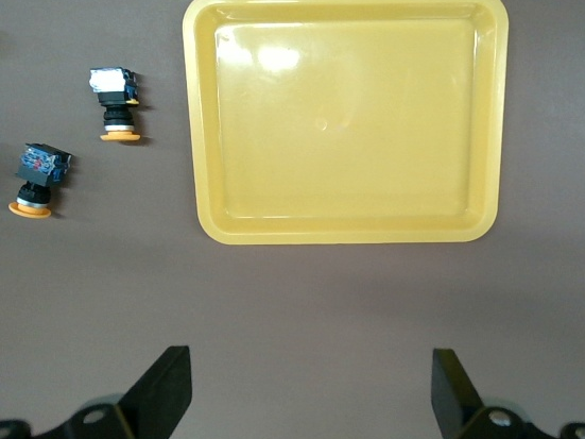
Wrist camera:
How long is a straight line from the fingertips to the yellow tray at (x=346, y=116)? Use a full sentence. The yellow tray at (x=346, y=116) sits 13.4 inches from the gripper's fingertips.
